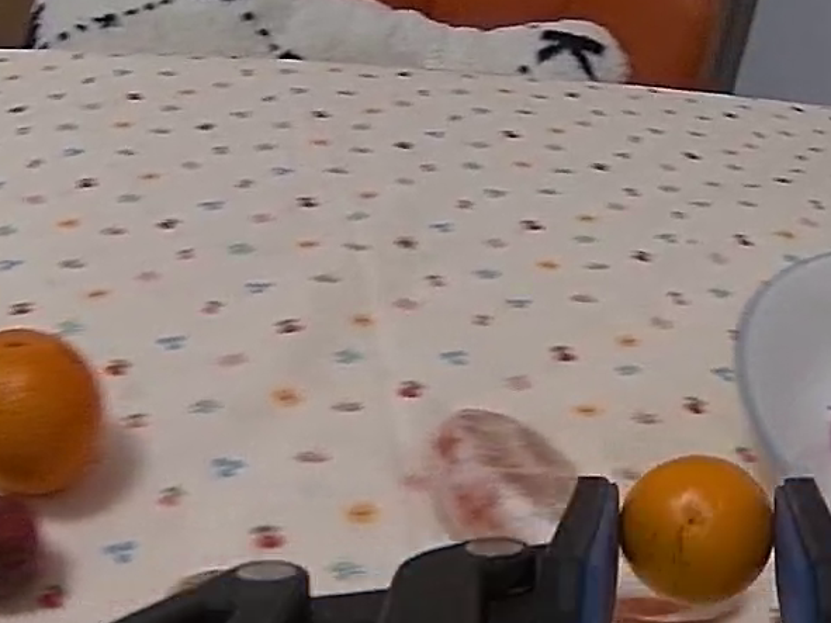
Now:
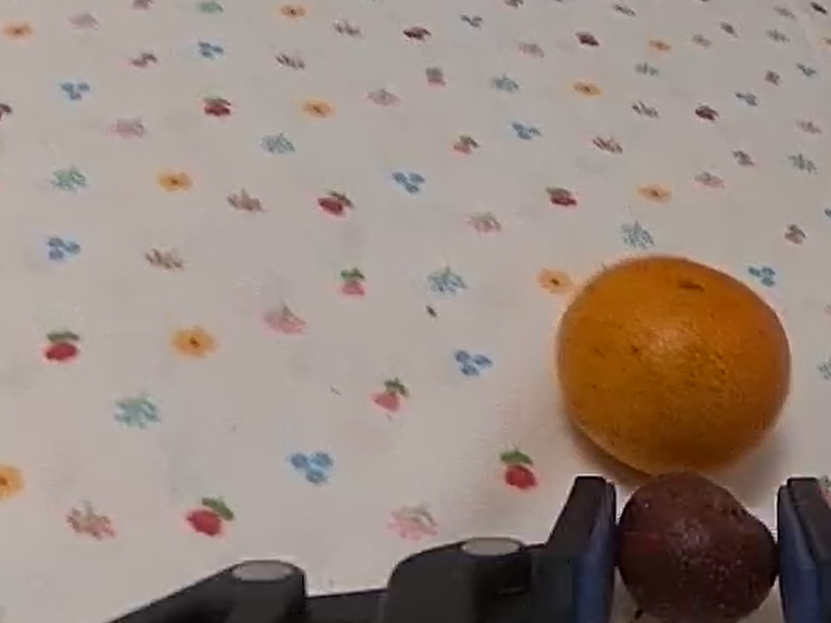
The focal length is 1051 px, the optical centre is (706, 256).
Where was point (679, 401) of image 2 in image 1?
[4, 429]
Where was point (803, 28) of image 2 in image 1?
[297, 136]
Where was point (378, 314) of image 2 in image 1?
out of view
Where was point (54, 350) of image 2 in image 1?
out of view
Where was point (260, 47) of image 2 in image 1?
out of view
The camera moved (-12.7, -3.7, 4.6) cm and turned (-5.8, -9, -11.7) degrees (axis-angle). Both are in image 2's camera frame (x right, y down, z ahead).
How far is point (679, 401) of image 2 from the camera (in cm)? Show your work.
Match in image 1: (4, 429)
Lens distortion: too large to triangulate
Estimated depth ≈ 17.9 cm
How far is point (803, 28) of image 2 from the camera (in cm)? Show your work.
Match in image 1: (297, 136)
Lens distortion: too large to triangulate
Estimated depth ≈ 39.1 cm
